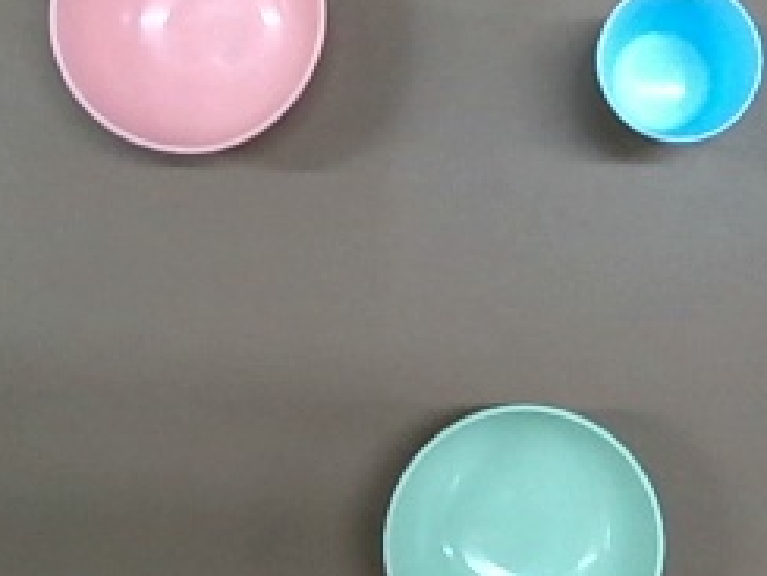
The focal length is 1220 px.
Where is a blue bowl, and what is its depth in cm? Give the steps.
Location: (677, 48)
Endpoints: (598, 61), (762, 61)
Size in the image = 762 - 598 = 164 px
Physical size ≈ 8.4 cm
Depth = focal length × physical size / size in the image = 1220 × 8.4 / 164 = 62.5 cm
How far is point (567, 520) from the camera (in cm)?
61.7
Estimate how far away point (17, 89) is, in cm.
63.7
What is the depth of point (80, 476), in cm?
62.8
